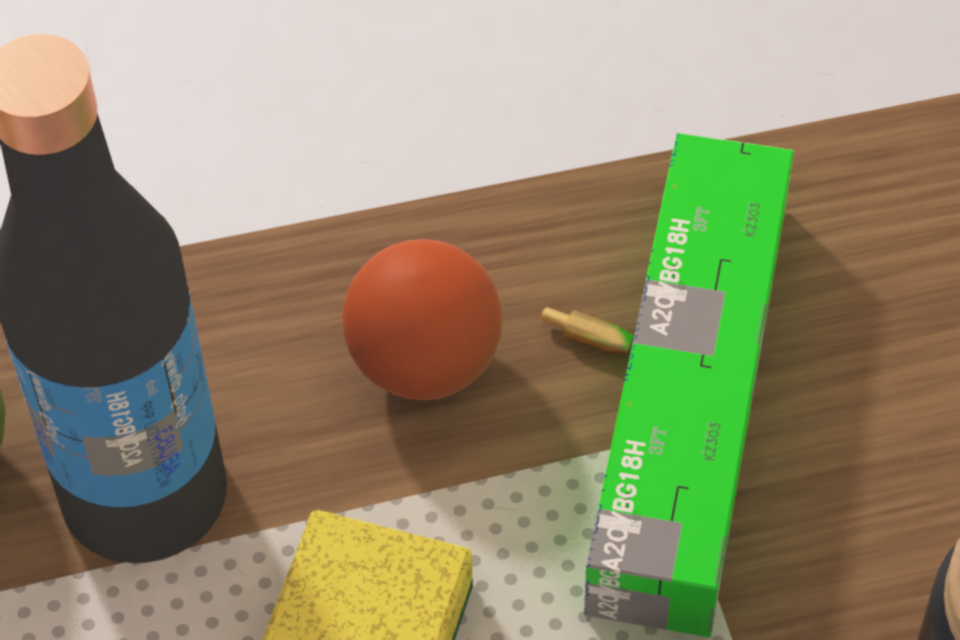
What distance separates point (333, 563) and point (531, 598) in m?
0.072

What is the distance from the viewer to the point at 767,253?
0.885 metres

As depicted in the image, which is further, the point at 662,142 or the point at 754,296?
the point at 662,142

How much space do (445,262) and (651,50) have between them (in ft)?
3.978

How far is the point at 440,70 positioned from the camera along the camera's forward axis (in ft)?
6.692

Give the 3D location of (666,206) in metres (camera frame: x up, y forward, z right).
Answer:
(0.042, 0.898, 0.068)

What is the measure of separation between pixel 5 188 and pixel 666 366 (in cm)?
121.2

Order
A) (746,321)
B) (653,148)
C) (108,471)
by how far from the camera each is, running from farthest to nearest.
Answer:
(653,148), (746,321), (108,471)

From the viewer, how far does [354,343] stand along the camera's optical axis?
86.8 centimetres

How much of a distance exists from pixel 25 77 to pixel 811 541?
33.4 centimetres

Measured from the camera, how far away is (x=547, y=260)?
931 mm

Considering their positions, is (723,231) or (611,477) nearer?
(611,477)

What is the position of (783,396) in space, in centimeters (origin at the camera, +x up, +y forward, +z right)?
(-2.8, 89.5, 11.1)

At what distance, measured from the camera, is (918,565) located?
0.855 meters

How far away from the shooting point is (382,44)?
2.057 metres

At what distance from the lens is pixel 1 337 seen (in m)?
0.916

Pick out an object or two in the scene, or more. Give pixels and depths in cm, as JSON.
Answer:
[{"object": "plug", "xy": [591, 331], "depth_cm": 90.0}, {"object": "ball", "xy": [422, 319], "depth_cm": 85.3}]

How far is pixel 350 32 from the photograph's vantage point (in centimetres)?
206.5
